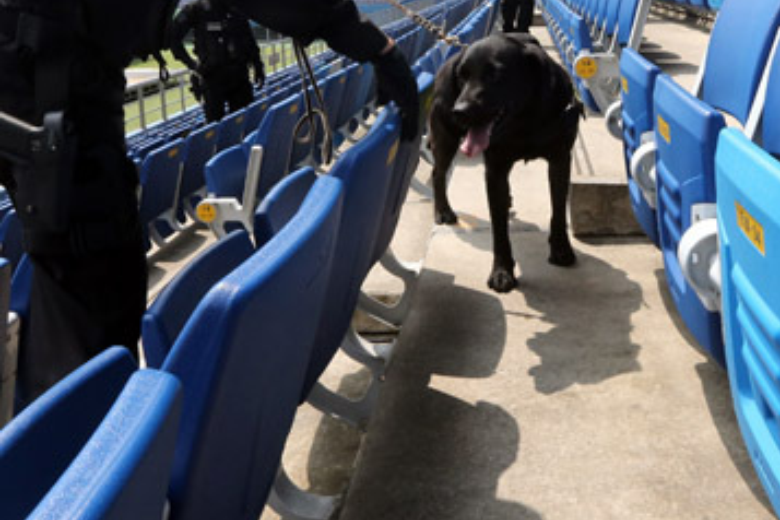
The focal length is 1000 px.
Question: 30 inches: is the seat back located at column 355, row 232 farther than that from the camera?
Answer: yes

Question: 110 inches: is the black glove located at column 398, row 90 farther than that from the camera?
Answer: no

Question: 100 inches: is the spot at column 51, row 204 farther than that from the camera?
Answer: no

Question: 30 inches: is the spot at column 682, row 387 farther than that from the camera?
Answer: yes

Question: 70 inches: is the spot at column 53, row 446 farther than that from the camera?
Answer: no

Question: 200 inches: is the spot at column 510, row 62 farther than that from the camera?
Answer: no

